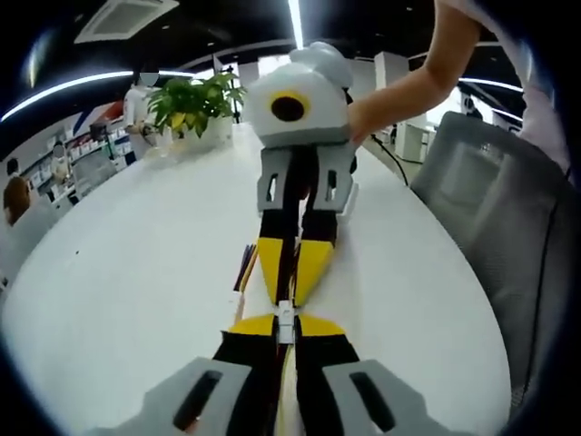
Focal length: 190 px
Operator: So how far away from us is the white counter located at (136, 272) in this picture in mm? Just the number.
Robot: 161
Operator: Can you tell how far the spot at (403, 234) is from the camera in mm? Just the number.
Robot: 191
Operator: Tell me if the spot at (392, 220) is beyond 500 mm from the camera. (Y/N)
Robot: N.
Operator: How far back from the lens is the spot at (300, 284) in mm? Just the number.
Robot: 122
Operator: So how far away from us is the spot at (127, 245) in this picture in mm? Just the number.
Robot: 201
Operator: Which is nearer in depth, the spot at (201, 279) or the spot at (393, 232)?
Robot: spot at (201, 279)
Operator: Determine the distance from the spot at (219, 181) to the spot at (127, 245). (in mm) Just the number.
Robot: 213
